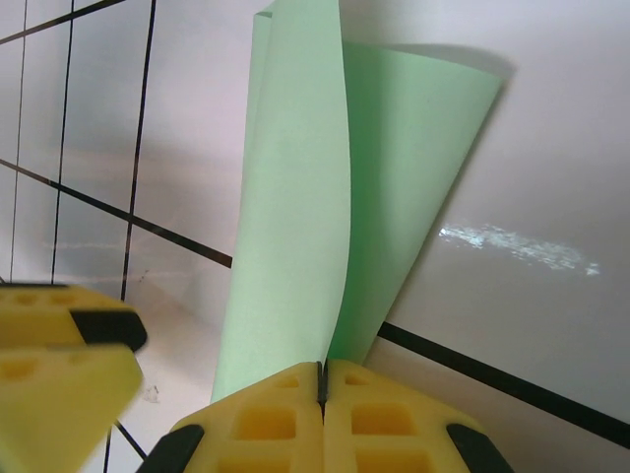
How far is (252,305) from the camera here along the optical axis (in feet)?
0.33

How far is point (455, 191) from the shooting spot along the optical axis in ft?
0.27

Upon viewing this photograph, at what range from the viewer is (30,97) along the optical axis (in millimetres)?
281

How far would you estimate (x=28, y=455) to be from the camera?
0.09 metres

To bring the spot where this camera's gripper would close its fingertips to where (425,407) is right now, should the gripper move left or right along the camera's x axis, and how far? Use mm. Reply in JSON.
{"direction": "right", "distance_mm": 17}

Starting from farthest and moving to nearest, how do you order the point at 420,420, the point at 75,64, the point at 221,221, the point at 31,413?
the point at 75,64 > the point at 221,221 > the point at 31,413 > the point at 420,420

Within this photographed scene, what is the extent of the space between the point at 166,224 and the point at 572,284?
0.14 metres

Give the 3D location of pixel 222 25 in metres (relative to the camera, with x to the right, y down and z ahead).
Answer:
(-0.031, -0.074, 0.132)

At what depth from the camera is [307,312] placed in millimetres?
93

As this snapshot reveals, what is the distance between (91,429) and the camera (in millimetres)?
103

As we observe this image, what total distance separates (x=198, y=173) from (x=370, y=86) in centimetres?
8.0

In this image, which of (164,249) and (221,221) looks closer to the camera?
(221,221)

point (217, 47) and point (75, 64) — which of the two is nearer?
point (217, 47)

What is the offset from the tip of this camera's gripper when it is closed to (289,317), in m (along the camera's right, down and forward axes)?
(-0.008, -0.015, 0.003)

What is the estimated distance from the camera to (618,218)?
2.52 inches

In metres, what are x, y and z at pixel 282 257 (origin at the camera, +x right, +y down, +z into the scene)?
(-0.008, 0.004, 0.095)

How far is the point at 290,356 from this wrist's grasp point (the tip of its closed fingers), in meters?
0.01

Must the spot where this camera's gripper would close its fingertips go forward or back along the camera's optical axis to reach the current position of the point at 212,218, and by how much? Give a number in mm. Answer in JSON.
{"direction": "forward", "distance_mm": 44}

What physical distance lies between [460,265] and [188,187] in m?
0.10

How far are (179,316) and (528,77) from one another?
0.14 metres

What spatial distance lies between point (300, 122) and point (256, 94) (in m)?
0.04

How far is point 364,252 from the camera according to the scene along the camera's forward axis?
87 millimetres

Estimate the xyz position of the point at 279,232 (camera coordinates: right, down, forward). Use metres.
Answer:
(-0.009, -0.002, 0.095)

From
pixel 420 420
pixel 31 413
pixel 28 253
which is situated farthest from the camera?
pixel 28 253

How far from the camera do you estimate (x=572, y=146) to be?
0.07 metres

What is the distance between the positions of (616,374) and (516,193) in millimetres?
35

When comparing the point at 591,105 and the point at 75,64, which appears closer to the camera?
the point at 591,105
